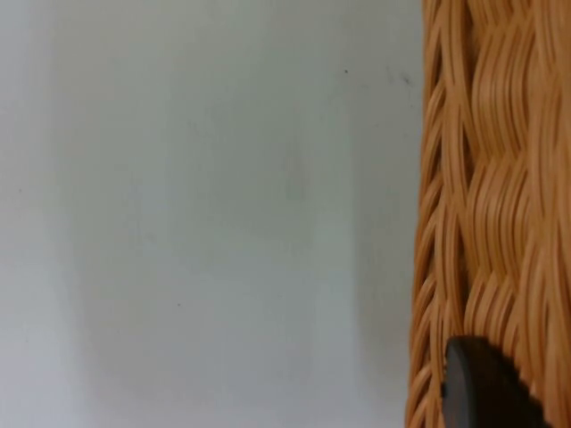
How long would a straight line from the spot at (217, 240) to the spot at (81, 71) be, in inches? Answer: approximately 3.4 inches
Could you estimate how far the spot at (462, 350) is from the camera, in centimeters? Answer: approximately 13.0 centimeters
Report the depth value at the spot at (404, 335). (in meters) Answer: approximately 0.288 meters
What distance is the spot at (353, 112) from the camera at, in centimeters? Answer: approximately 26.5 centimeters
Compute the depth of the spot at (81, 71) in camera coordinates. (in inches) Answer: approximately 8.4 inches
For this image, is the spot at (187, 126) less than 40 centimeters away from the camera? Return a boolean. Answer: true
